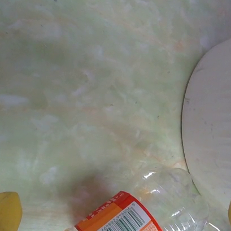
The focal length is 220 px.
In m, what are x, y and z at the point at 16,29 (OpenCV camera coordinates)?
(-0.069, -0.060, 0.158)

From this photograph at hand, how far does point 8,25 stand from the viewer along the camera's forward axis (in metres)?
0.16

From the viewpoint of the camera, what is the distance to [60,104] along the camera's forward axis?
0.17m

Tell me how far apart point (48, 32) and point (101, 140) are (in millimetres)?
93

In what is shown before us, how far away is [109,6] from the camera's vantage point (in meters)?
0.20

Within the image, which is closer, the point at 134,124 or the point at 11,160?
the point at 11,160

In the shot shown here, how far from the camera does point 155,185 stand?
166 mm

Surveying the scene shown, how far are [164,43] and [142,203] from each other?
6.11 inches

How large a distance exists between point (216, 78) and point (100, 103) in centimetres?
10.9

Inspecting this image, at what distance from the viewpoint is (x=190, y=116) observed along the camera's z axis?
217mm

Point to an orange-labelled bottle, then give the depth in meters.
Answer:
(122, 229), 0.133 meters

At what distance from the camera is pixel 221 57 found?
0.21 meters

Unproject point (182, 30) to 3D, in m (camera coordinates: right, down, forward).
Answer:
(0.071, -0.090, 0.236)

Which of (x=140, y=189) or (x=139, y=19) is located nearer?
(x=140, y=189)

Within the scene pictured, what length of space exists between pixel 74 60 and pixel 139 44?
0.07 m

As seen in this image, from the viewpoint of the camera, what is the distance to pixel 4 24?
15.4 cm

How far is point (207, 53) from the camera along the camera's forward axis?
0.24 m
